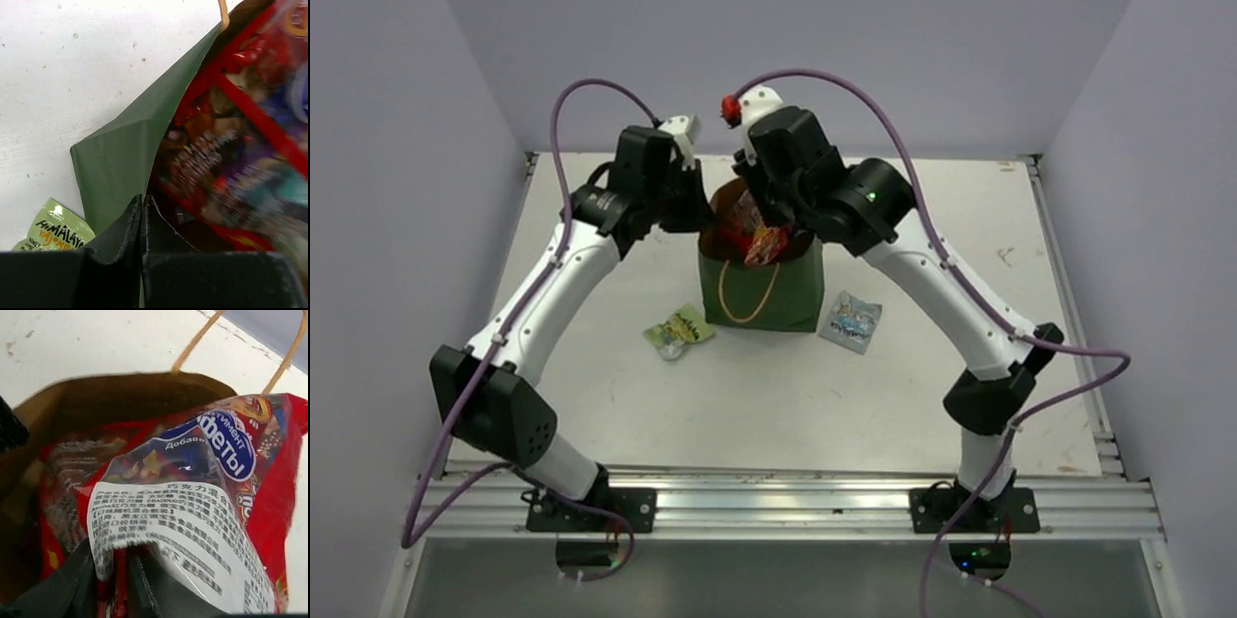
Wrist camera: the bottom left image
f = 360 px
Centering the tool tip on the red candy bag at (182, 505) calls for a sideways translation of 2.5 cm to the right.
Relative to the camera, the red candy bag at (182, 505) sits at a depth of 12.9 cm.
